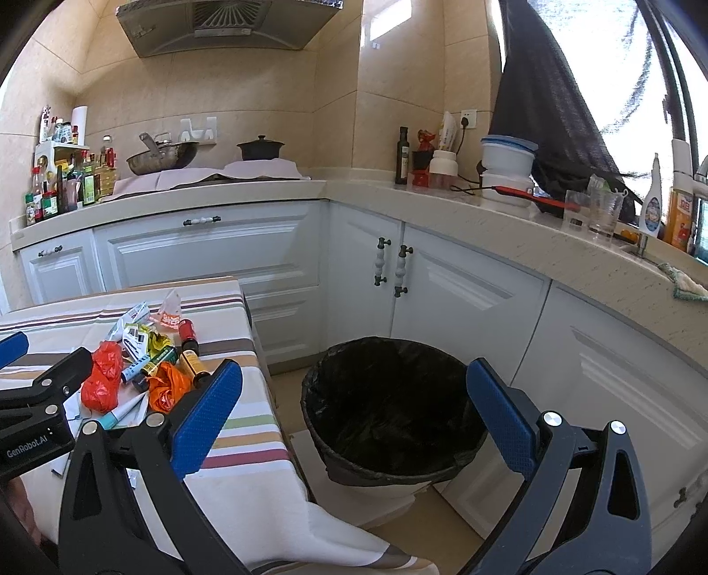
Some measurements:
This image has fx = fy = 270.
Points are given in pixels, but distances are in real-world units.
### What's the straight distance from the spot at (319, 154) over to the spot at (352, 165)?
Around 34.6 cm.

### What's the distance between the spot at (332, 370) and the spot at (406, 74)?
I get 113.0 cm.

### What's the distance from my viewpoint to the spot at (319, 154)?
Its depth is about 118.8 cm.

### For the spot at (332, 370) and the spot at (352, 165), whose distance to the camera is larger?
Probably the spot at (352, 165).

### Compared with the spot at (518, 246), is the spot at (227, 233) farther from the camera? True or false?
True

